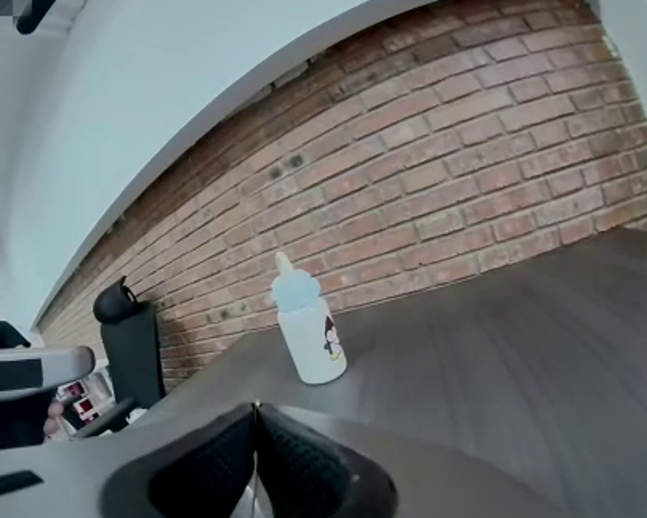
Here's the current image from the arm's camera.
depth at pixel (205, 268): 793 mm.
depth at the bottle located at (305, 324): 355 mm.
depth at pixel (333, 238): 665 mm.
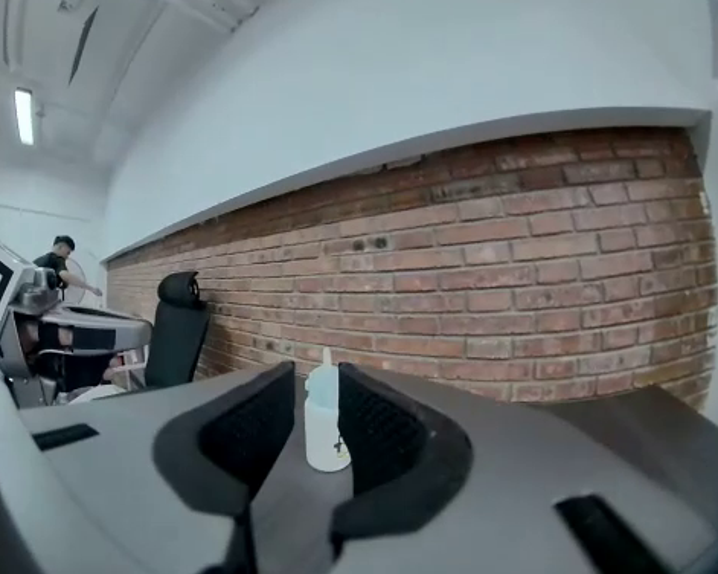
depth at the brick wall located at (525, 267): 519 mm.
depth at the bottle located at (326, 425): 361 mm.
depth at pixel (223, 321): 963 mm.
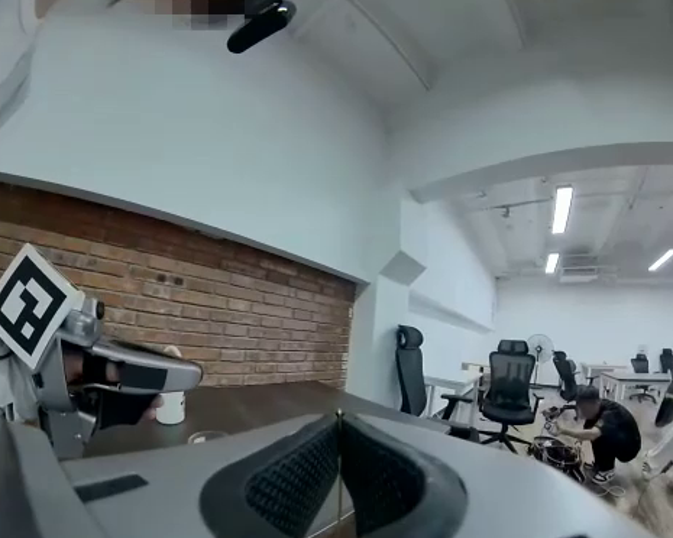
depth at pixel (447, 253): 2515 mm.
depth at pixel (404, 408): 1113 mm.
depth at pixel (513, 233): 3209 mm.
